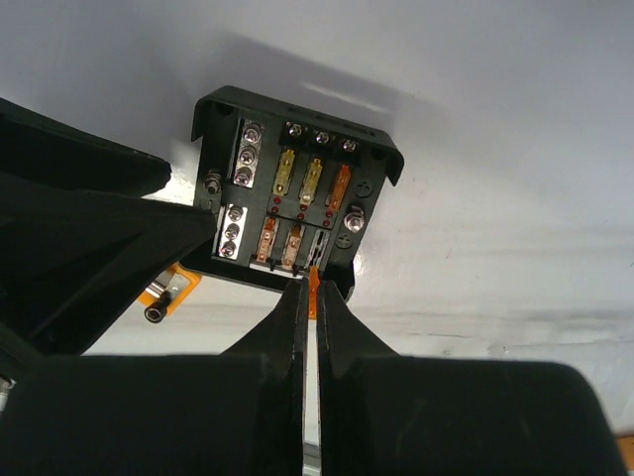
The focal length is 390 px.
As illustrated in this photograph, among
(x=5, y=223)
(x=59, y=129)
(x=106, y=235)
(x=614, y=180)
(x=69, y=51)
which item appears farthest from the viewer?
(x=614, y=180)

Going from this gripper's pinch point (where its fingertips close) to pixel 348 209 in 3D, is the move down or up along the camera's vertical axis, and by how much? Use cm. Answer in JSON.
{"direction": "up", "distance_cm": 3.2}

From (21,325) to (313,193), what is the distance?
0.377 ft

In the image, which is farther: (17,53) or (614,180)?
(614,180)

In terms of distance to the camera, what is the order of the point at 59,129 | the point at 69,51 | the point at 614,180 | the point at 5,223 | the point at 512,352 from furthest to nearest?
the point at 512,352 → the point at 614,180 → the point at 69,51 → the point at 59,129 → the point at 5,223

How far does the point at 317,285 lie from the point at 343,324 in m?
0.051

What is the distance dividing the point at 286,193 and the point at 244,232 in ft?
0.096

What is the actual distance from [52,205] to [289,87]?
0.111 metres

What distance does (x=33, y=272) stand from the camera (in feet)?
0.372

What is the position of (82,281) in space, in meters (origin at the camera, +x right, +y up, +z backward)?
(-0.078, -0.013, -0.127)

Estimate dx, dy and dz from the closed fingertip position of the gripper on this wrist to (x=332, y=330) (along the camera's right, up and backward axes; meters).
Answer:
(0.009, -0.003, 0.057)

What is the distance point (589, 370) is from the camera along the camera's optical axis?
0.910 ft

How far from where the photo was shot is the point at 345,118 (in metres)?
0.185

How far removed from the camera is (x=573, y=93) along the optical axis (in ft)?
0.591

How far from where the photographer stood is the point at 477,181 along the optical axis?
0.202 m

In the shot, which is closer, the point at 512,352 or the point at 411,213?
the point at 411,213

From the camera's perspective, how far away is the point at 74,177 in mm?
155

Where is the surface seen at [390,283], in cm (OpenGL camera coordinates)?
(4.3, -2.5, -23.5)

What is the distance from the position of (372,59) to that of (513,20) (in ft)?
0.201

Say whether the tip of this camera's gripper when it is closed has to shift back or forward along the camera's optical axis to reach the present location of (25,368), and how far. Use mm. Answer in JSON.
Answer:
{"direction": "back", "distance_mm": 33}

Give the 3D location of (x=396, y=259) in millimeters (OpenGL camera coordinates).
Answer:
(45, -11, -226)

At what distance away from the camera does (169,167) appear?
18.6cm

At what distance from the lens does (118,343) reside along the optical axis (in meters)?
0.259

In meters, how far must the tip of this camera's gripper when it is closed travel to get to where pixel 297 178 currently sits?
0.051

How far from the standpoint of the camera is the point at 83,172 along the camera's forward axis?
156mm

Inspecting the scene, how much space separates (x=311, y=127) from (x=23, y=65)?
133mm

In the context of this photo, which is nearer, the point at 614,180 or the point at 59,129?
the point at 59,129
